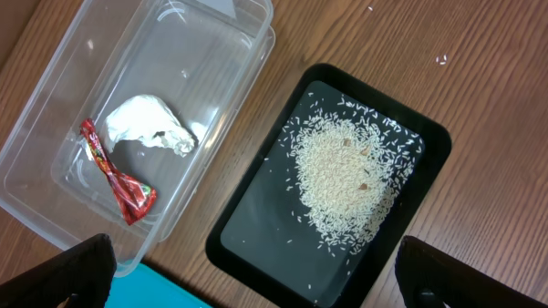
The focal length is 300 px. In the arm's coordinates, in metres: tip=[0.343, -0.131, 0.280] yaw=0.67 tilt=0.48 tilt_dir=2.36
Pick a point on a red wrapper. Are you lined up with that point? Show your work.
Red wrapper: pixel (135, 194)
Spot straight below the gripper: (268, 180)
Gap right in the image ≈ -0.167 m
Gap up in the image ≈ -0.018 m
Image right, in the arm's axes = (cos(yaw), sin(yaw)) = (cos(0.67), sin(0.67)) = (0.784, 0.621)
Image up, in the arm's axes = (-sin(yaw), cos(yaw)) = (-0.621, 0.784)
Move = gap right × image right + gap up × image up = -0.167 × (0.784, 0.621) + (-0.018) × (-0.621, 0.784) = (-0.120, -0.118) m
New position = tip + move = (0.343, -0.131) + (-0.120, -0.118) = (0.223, -0.249) m
Distance to move = √((-0.120)² + (-0.118)²) = 0.168 m
Lined up (within 0.02 m)? 0.168 ≥ 0.02, so no
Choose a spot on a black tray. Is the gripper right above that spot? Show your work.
Black tray: pixel (261, 245)
Spot straight below the gripper: (268, 180)
Gap right in the image ≈ -0.009 m
Gap up in the image ≈ -0.084 m
Image right, in the arm's axes = (cos(yaw), sin(yaw)) = (cos(0.67), sin(0.67)) = (0.784, 0.621)
Image up, in the arm's axes = (-sin(yaw), cos(yaw)) = (-0.621, 0.784)
Move = gap right × image right + gap up × image up = -0.009 × (0.784, 0.621) + (-0.084) × (-0.621, 0.784) = (0.045, -0.071) m
New position = tip + move = (0.343, -0.131) + (0.045, -0.071) = (0.388, -0.202) m
Distance to move = √(0.045² + (-0.071)²) = 0.084 m
Lined up (within 0.02 m)? 0.084 ≥ 0.02, so no
